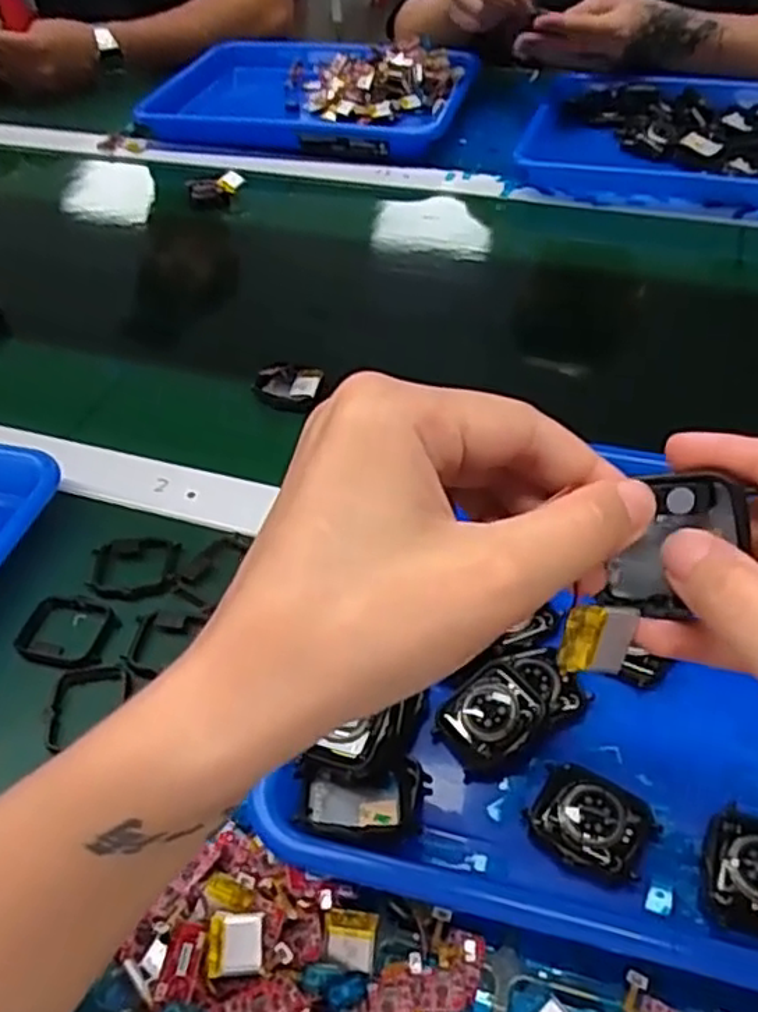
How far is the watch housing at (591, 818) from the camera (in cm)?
31.6
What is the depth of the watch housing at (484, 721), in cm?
34.4
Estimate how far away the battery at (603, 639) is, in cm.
21.1
